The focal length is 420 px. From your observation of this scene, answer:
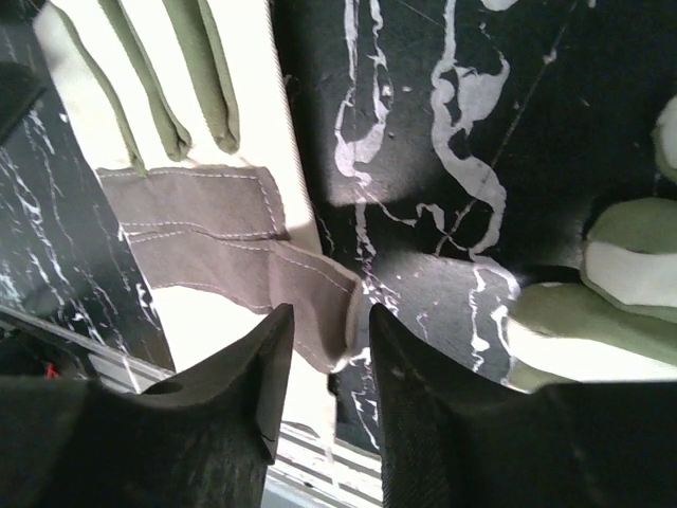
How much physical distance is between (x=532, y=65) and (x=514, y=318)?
81mm

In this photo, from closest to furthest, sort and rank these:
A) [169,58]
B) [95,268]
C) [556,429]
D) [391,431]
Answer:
[556,429], [391,431], [169,58], [95,268]

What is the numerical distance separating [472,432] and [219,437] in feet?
0.12

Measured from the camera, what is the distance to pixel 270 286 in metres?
0.19

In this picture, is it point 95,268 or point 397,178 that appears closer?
point 397,178

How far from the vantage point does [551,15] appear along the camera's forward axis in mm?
111

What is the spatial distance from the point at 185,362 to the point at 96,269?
0.331 ft

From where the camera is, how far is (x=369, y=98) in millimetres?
146

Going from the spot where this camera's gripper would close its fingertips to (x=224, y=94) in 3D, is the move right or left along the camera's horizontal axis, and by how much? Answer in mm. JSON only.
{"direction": "left", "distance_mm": 42}

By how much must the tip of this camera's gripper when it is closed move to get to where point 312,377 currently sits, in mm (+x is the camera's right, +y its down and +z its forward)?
(-12, 47, 83)

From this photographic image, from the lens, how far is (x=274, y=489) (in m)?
0.33

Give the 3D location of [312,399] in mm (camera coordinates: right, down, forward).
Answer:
(-16, 82, 242)

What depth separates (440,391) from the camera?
0.238 ft

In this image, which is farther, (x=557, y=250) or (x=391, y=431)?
(x=557, y=250)

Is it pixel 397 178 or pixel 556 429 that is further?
pixel 397 178

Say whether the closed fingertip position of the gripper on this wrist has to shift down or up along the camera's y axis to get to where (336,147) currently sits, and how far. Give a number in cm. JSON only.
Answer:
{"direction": "up", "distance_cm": 6.3}

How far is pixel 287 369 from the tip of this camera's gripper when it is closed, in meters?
0.03

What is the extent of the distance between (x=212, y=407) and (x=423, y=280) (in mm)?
124

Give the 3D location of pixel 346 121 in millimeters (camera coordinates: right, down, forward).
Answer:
(3, -51, 154)

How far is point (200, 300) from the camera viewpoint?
0.25 metres

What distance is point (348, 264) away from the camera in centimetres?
18.6

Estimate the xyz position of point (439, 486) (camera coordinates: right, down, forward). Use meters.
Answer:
(0.015, 0.035, 0.063)

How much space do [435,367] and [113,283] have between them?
0.942ft

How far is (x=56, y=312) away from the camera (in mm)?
390

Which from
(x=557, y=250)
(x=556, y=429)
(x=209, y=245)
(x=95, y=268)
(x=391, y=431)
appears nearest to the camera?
(x=556, y=429)

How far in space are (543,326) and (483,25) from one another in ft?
0.32

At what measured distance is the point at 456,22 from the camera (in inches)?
4.80
